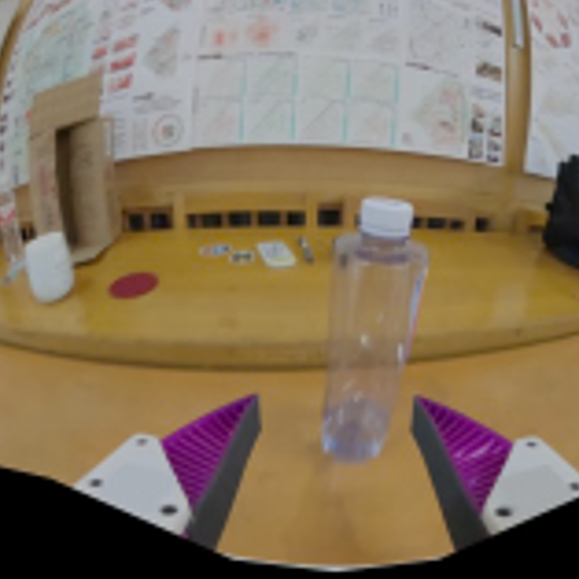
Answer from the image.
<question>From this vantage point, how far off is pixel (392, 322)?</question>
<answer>199 mm</answer>
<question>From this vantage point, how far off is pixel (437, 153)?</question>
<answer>710 mm</answer>
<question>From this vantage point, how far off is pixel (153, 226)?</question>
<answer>827 mm</answer>
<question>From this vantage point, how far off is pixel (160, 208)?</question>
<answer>793 mm</answer>
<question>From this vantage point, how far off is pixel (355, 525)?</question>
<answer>211 mm</answer>
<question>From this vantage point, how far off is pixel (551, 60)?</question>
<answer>537 mm</answer>
